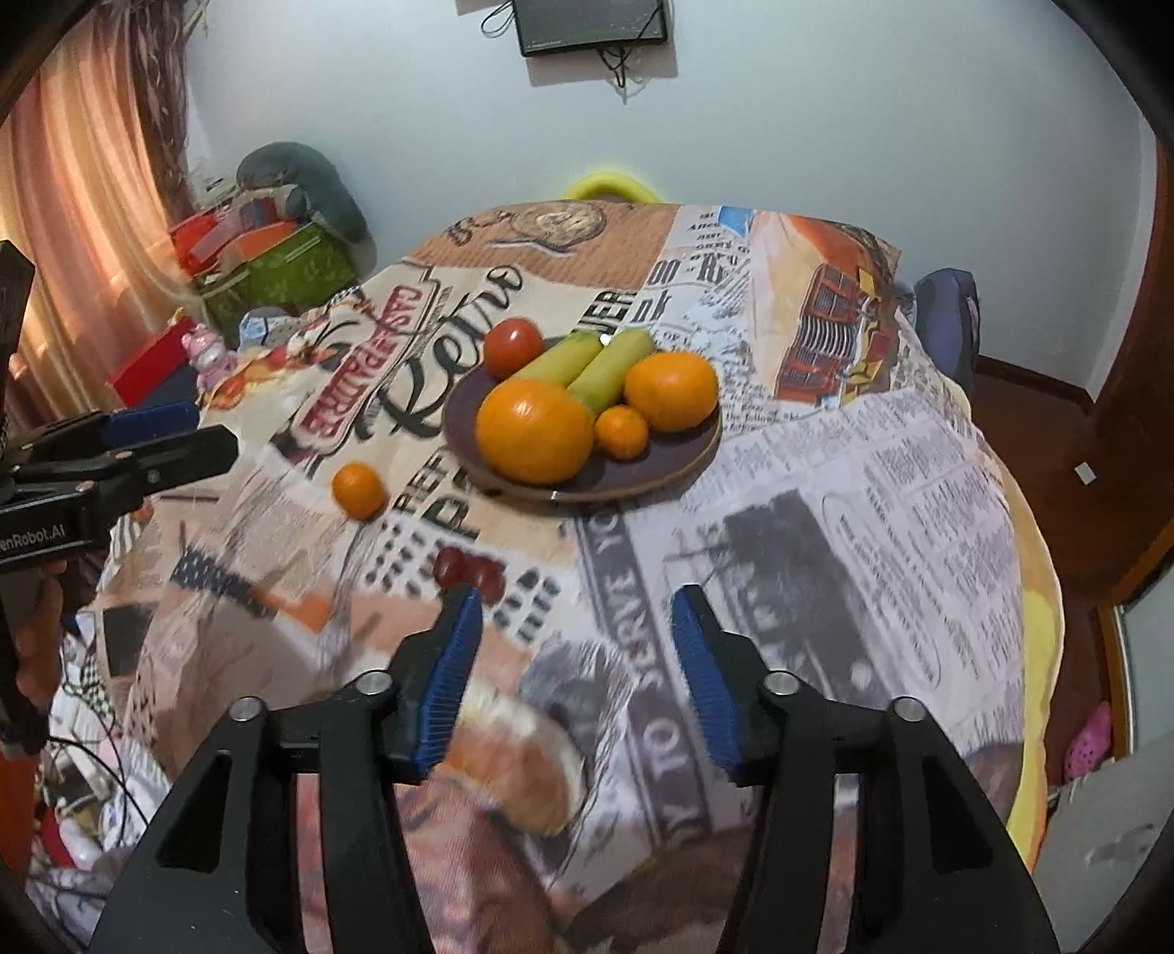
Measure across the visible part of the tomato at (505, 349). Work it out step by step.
True size ≈ 4.8 cm
Edges: (484, 365), (536, 327)
Size in the image = √((536 − 484)² + (365 − 327)²) = 64 px
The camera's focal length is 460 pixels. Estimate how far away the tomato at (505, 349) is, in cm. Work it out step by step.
Depth = focal length × true size ÷ size in the image = 460 × 4.8 ÷ 64 = 34.5 cm
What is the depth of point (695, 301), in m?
0.41
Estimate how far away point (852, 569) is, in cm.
21.3
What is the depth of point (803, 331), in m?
0.36
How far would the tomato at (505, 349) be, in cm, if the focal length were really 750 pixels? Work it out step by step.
Depth = focal length × true size ÷ size in the image = 750 × 4.8 ÷ 64 = 56.2 cm
